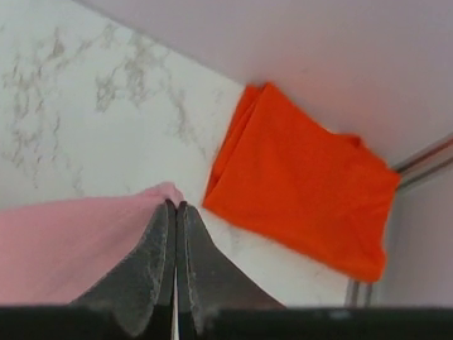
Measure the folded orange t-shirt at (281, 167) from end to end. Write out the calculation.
True size ≈ 22.5 cm
Edge pixels: (223, 142), (388, 215)
Size in pixels = √((388 - 223)² + (215 - 142)²) = 180 px
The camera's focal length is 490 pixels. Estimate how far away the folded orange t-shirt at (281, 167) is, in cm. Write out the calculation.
Depth = focal length · true size / size in pixels = 490 · 22.5 / 180 = 61.2 cm
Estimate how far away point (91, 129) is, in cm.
58.5
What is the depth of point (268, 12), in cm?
57.0
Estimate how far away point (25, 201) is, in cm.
52.4
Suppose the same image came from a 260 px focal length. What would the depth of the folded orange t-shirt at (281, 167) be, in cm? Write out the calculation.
Depth = focal length · true size / size in pixels = 260 · 22.5 / 180 = 32.5 cm
